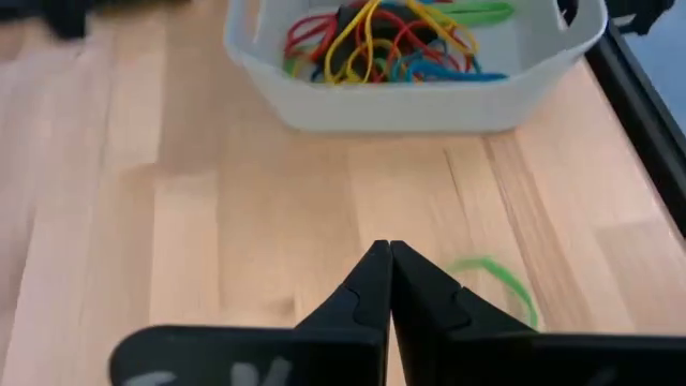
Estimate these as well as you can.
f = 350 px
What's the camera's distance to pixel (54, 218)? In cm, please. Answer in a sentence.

It's 25.3 centimeters away.

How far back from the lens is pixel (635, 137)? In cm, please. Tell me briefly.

23.2 centimeters.

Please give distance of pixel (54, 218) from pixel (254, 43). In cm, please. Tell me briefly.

About 19.6 centimeters.

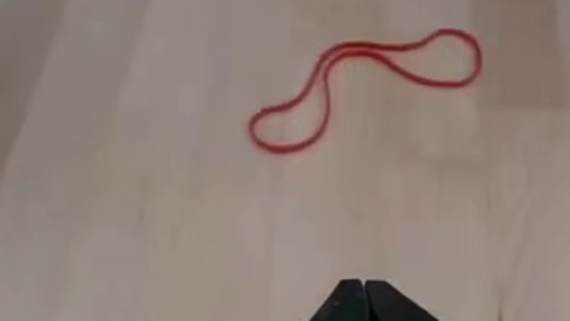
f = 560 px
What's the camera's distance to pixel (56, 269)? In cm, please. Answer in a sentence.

It's 25.3 centimeters away.

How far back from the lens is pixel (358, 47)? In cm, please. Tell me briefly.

31.5 centimeters.

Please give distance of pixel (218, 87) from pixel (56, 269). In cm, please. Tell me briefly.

About 12.3 centimeters.

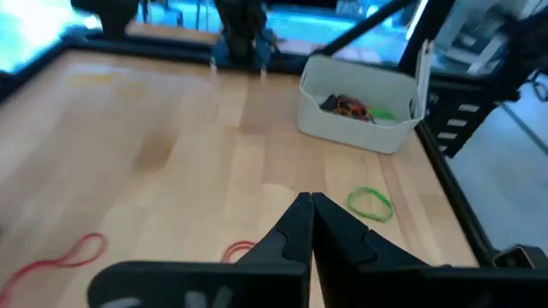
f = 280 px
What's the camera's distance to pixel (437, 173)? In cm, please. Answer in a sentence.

It's 45.8 centimeters away.

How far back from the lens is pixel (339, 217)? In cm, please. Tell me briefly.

8.1 centimeters.

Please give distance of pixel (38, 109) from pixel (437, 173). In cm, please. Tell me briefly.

About 66.6 centimeters.

